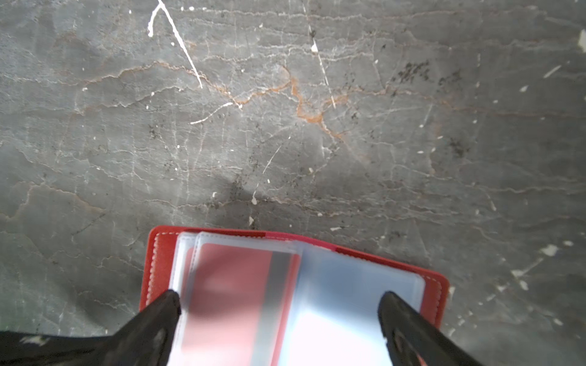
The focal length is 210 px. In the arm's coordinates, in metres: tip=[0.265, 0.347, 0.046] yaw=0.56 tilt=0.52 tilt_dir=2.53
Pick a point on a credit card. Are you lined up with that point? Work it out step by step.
Credit card: pixel (234, 285)
Going straight down, the gripper lands at: (285, 283)
Error right in the picture ≈ -0.025 m
Error up in the picture ≈ 0.002 m
Picture right, in the arm's axes = (cos(yaw), sin(yaw)) = (cos(0.56), sin(0.56)) = (0.847, 0.531)
Picture up, in the arm's axes = (-sin(yaw), cos(yaw)) = (-0.531, 0.847)
Move = error right * picture right + error up * picture up = -0.025 * (0.847, 0.531) + 0.002 * (-0.531, 0.847) = (-0.022, -0.012) m
Target = tip + move = (0.265, 0.347) + (-0.022, -0.012) = (0.243, 0.335) m
Distance to move = sqrt((-0.022)^2 + (-0.012)^2) = 0.025 m
Lined up (within 0.02 m)? 0.025 >= 0.02, so no
